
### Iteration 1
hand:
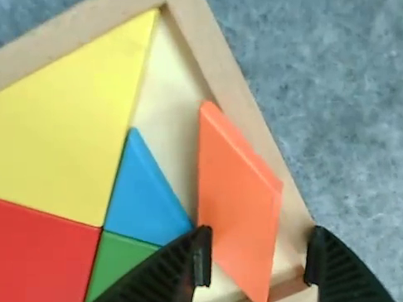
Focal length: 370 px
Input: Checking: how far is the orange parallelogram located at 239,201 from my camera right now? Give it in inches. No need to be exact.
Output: 5
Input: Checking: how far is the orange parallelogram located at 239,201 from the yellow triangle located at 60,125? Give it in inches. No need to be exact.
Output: 2

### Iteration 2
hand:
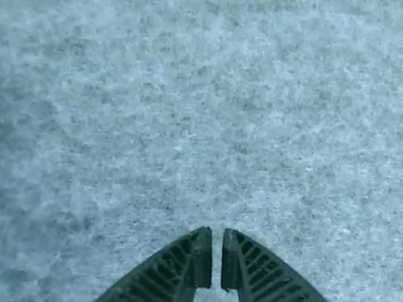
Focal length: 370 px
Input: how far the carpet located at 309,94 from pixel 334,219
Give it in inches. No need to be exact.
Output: 2
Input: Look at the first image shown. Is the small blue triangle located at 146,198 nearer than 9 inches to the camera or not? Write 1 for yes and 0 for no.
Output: 1
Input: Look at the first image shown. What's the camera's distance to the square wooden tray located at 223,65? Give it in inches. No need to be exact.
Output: 4
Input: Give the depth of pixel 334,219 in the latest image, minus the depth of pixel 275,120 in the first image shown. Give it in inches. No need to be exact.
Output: 1
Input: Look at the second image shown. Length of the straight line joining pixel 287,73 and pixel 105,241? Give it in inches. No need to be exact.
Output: 4
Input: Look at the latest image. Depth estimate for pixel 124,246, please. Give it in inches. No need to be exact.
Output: 5
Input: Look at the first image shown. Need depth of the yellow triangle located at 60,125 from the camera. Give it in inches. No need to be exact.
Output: 4
